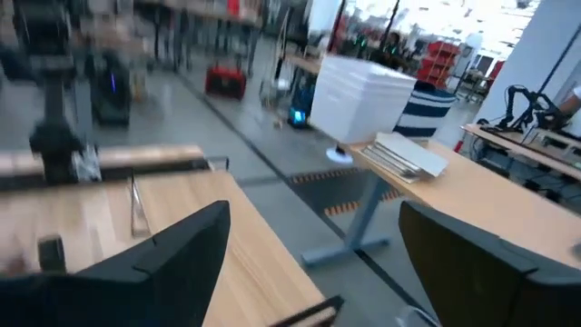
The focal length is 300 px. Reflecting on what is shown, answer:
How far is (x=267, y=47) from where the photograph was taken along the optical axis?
5040mm

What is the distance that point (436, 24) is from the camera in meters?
4.571

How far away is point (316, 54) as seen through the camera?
3.661 meters

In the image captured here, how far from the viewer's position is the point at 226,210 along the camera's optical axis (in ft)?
0.325

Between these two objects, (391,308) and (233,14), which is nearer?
(391,308)

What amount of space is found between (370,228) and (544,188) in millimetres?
1645

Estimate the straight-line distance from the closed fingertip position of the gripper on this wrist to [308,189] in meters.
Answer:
2.360

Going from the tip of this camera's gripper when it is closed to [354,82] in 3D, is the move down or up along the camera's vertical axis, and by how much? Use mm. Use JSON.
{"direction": "up", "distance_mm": 344}

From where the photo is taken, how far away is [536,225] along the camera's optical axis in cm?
104.3

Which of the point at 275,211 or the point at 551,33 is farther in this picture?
the point at 551,33

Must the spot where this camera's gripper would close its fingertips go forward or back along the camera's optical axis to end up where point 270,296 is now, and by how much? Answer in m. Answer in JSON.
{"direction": "forward", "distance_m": 0.307}

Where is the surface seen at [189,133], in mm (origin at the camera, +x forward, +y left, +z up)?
(2824, 965, 270)

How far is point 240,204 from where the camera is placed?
585 millimetres

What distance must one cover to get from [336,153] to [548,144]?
1851 mm

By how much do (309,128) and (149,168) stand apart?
2.955m

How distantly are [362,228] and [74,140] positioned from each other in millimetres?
1514

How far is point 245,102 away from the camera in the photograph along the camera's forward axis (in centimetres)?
405.0

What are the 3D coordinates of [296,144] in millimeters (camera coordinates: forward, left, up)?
(3206, -74, 187)

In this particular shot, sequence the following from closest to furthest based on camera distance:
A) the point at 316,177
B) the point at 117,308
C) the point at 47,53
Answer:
1. the point at 117,308
2. the point at 47,53
3. the point at 316,177

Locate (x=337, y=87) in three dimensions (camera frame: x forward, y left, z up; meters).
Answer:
(1.285, -0.209, 0.325)

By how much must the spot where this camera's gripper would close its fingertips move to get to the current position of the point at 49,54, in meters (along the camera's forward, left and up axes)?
(0.397, 0.428, 0.205)

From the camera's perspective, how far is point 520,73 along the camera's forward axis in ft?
11.369

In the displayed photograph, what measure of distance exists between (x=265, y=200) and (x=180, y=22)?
10.781 ft

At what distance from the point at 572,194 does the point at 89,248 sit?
3156 mm

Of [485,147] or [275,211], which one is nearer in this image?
[275,211]

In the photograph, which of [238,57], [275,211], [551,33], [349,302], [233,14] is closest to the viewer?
[349,302]

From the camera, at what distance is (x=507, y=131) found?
2.714 m
